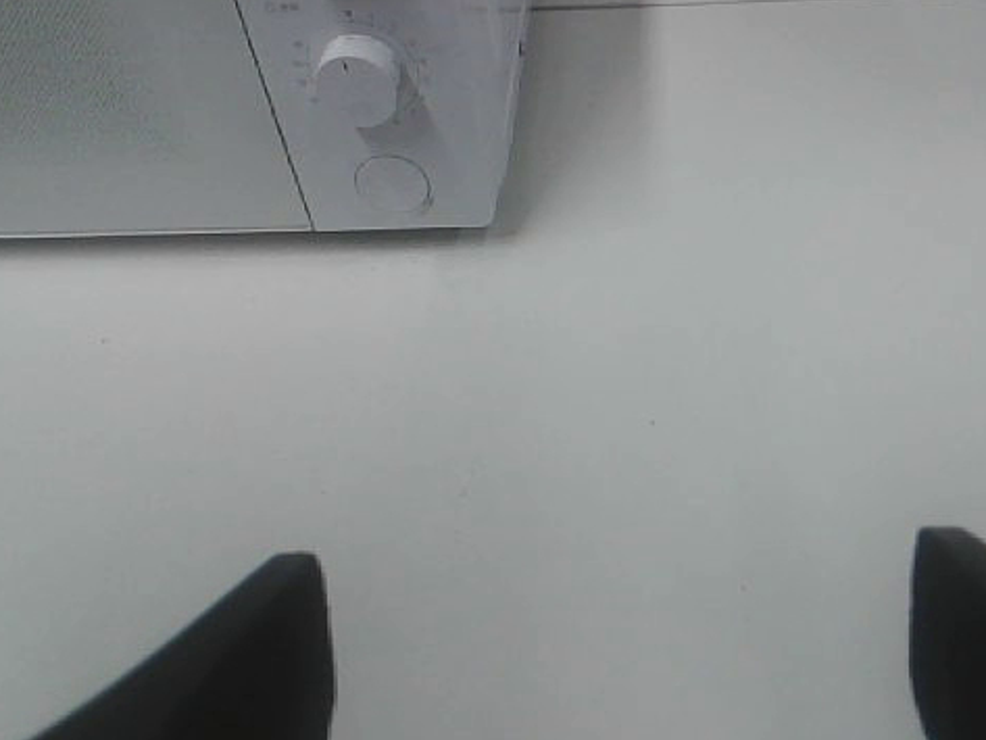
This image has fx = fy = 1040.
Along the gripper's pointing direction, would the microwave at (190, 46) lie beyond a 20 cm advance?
Yes
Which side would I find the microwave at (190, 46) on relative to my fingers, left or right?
left
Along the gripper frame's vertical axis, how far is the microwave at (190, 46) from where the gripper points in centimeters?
2.9 up
